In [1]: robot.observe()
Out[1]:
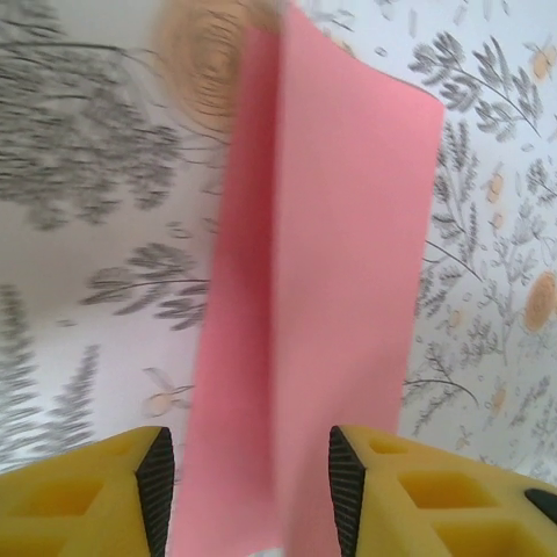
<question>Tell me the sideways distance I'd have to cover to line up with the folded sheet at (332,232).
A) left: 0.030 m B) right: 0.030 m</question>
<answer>B)</answer>
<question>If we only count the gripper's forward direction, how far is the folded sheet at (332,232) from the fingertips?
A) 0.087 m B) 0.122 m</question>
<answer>A)</answer>
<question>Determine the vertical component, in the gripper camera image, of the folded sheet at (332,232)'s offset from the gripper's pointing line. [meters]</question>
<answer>up: 0.015 m</answer>
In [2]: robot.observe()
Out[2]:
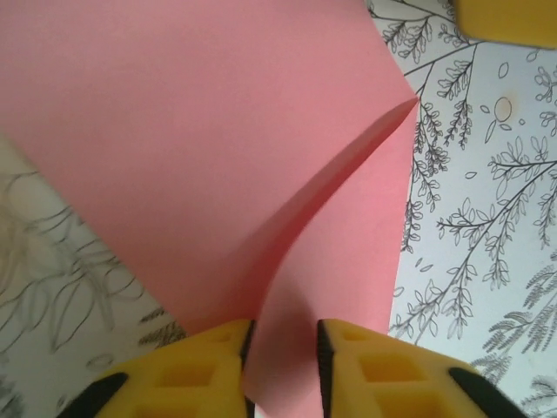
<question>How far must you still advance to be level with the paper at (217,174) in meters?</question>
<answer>0.014 m</answer>
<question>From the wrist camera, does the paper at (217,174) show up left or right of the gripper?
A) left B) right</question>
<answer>A)</answer>
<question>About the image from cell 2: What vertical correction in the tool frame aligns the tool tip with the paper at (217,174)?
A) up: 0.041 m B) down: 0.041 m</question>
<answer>A)</answer>
